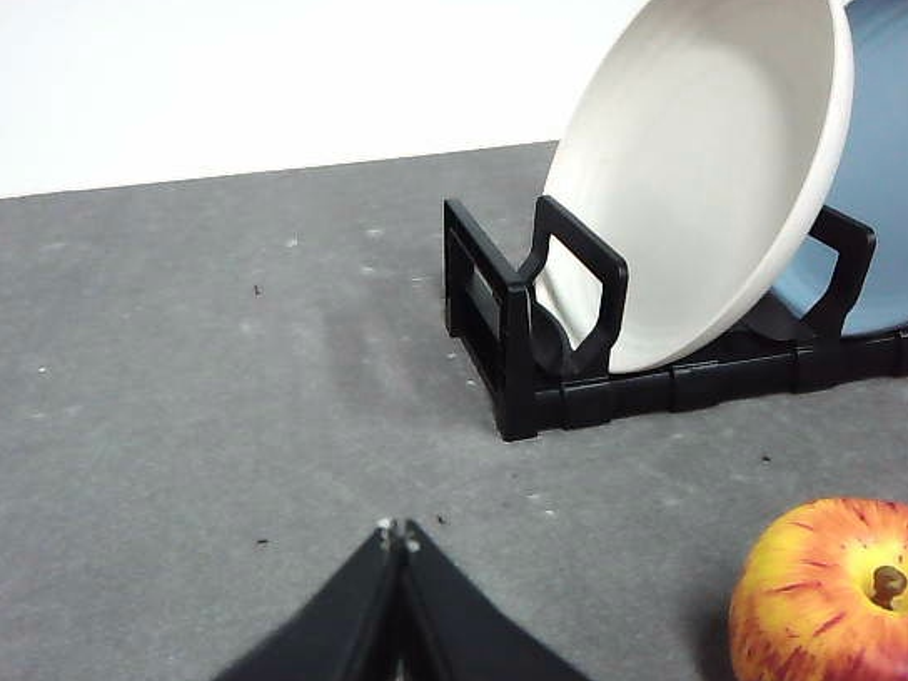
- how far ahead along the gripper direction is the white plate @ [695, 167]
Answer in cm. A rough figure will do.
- approx. 28 centimetres
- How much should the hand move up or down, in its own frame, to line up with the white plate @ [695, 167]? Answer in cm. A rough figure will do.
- up by 4 centimetres
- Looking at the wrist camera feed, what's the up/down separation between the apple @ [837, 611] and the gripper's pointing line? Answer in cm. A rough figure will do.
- down by 4 centimetres
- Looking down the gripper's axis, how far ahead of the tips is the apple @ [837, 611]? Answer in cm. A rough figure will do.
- approx. 4 centimetres
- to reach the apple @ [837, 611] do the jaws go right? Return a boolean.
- true
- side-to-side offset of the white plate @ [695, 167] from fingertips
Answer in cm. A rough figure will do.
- right by 15 centimetres
